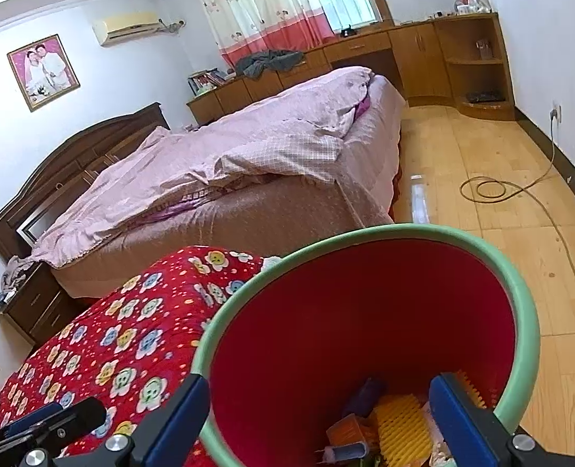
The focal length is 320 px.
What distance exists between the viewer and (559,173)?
44.43 inches

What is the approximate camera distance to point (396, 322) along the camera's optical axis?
1.043 feet

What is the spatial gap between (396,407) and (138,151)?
283.2cm

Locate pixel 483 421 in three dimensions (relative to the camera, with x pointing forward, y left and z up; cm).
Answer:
(6.7, -5.5, -5.1)

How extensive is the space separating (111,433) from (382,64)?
3.155m

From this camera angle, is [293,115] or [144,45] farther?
[144,45]

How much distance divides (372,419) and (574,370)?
2.015ft

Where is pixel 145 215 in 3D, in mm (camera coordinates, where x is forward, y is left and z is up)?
(1149, 540, 84)

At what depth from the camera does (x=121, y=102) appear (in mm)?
2699

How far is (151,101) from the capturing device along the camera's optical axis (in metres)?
3.044

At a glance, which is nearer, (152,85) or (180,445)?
(180,445)

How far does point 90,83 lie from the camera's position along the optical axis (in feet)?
7.778

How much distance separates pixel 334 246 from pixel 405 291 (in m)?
0.082

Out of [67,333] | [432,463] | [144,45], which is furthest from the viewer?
[144,45]

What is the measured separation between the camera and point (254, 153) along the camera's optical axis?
0.849 m

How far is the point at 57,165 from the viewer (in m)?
2.041

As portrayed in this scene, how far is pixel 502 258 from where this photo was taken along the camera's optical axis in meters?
0.181
